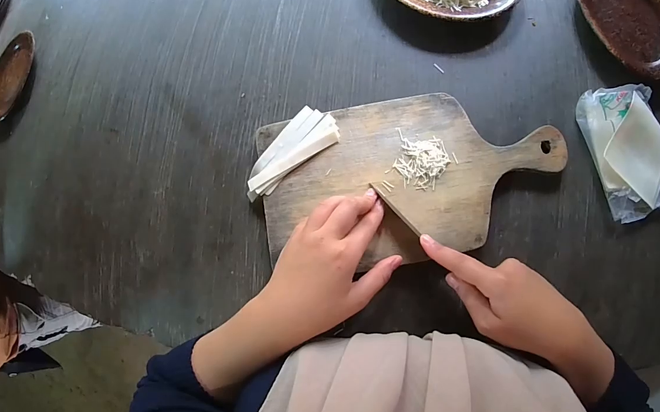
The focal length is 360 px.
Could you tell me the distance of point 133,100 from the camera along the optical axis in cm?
40.6

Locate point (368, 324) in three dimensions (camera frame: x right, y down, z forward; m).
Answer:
(0.038, 0.117, 0.340)

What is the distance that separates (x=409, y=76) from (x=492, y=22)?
5.01 inches

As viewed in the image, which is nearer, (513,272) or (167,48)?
(513,272)

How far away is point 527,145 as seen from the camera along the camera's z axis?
0.322 meters

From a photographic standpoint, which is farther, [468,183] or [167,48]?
[167,48]

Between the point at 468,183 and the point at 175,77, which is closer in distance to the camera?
the point at 468,183

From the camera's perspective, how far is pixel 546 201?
1.082 ft

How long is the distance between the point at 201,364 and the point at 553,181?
394 mm

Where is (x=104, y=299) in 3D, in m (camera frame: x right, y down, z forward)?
(-0.292, 0.127, 0.391)

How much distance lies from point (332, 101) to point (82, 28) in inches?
18.21

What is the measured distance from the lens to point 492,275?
0.265 m

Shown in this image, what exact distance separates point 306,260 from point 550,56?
1.162ft

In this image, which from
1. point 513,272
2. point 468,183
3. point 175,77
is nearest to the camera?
point 513,272

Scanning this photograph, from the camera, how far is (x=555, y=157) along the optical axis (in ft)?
1.034

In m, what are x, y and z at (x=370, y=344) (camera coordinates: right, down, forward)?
(0.032, 0.111, 0.271)

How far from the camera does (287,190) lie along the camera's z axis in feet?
1.154

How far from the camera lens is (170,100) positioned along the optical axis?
0.397m

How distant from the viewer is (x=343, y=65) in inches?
14.64

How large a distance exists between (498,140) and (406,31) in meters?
0.157

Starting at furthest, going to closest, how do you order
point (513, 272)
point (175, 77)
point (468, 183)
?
point (175, 77) > point (468, 183) > point (513, 272)

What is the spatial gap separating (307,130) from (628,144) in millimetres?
361

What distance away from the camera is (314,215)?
0.307 m
